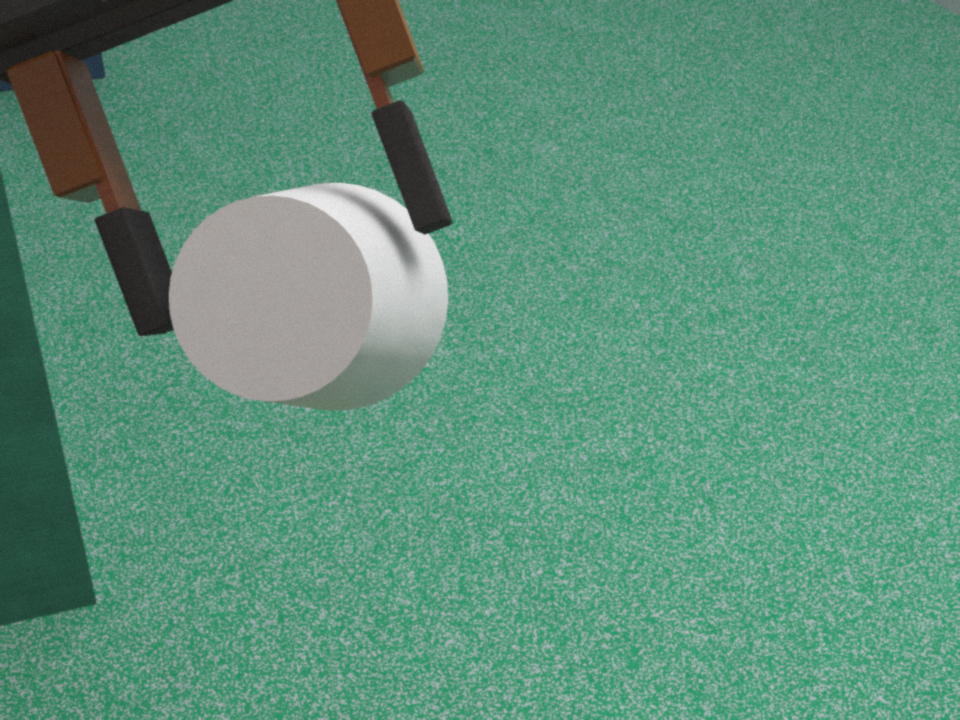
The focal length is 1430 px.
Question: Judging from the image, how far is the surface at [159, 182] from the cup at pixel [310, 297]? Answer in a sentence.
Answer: The surface at [159, 182] and the cup at pixel [310, 297] sit about 2.21 m from each other.

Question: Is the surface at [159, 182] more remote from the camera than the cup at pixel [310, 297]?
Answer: yes

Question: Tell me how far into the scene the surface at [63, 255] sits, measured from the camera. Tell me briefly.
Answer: The surface at [63, 255] sits 2.29 m from the camera.

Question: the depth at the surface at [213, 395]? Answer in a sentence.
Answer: Seen from the camera, the surface at [213, 395] lies at a depth of 2.01 m.

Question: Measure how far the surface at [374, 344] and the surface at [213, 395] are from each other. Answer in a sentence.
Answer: The 3D distance between the surface at [374, 344] and the surface at [213, 395] comes to 1.69 m.

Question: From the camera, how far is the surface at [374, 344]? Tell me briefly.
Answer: The depth at the surface at [374, 344] is 0.36 m.

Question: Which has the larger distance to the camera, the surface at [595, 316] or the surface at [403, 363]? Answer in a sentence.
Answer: Of the two, the surface at [595, 316] and the surface at [403, 363], the farther is the surface at [595, 316].

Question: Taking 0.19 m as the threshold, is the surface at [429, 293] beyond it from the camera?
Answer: yes

